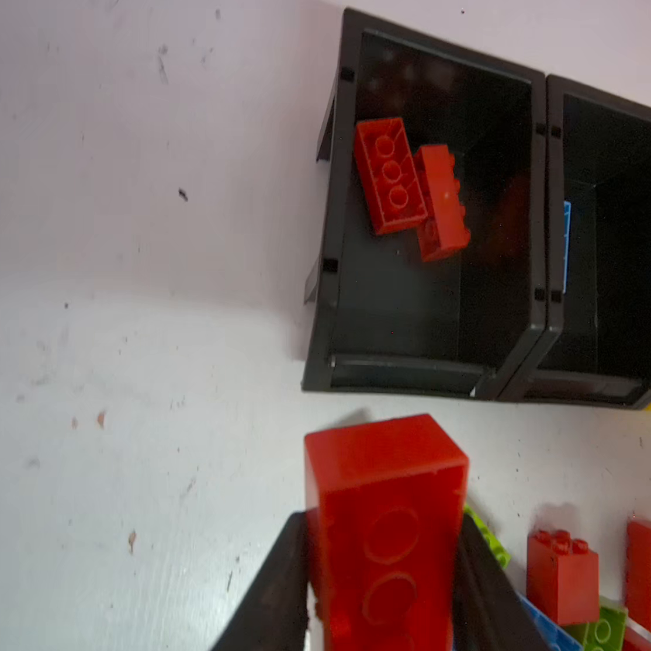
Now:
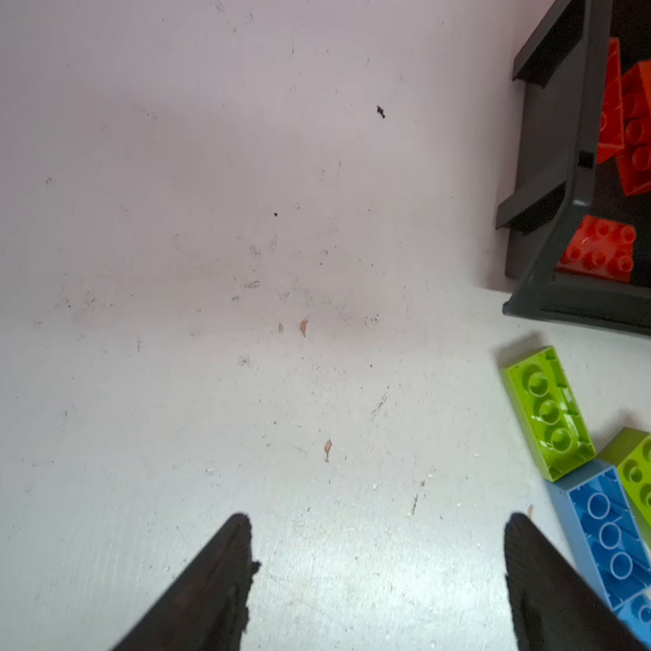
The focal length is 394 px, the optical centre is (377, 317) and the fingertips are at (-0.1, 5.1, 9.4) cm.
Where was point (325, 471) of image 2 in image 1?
[130, 563]
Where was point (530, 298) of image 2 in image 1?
[319, 377]
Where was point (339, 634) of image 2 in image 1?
out of view
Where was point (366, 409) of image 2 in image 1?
[174, 493]
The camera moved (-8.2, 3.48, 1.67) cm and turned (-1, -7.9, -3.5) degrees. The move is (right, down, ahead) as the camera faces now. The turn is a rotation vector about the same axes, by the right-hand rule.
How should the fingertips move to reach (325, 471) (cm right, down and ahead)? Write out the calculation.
Match in image 1: (130, 563)
Lens distortion: small
With the camera's turn undone = (130, 563) rotated by (1, 7.9, 3.5) degrees = (189, 523)
Disparity in x = 189 - 325 = -136 px
Pixels from centre = 189 - 377 = -188 px
Depth = (focal length × move right - pixels from centre × move ahead) / disparity = (394 × (-8.2) - (-188) × 1.67) / (-136) = (-3230.8 - (-313.96)) / (-136) = -2916.84 / (-136) = 21.4 cm
Right of the camera ≈ -2.8 cm
Down from the camera ≈ 7.9 cm
From the fingertips = (right, down, depth) - fingertips = (-2.8, 7.9, 21.4) - (-0.1, 5.1, 9.4) = (-2.7, 2.8, 12.0) cm
If I closed now, would that point be between the fingertips? no
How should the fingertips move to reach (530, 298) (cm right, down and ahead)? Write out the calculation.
Match in image 1: (319, 377)
Lens distortion: small
With the camera's turn undone = (319, 377) rotated by (1, 7.9, 3.5) degrees = (370, 367)
Disparity in x = 370 - 530 = -160 px
Pixels from centre = 370 - 377 = -7 px
Depth = (focal length × move right - pixels from centre × move ahead) / disparity = (394 × (-8.2) - (-7) × 1.67) / (-160) = (-3230.8 - (-11.69)) / (-160) = -3219.11 / (-160) = 20.1 cm
Right of the camera = (x - centre x) × depth / focal length = (530 - 377) × 20.1 / 394 = 7.8 cm
Down from the camera = (y - centre y) × depth / focal length = (298 - 317) × 20.1 / 394 = -1.0 cm
From the fingertips = (right, down, depth) - fingertips = (7.8, -1.0, 20.1) - (-0.1, 5.1, 9.4) = (7.9, -6.1, 10.7) cm
If I closed now, would that point be between the fingertips? no
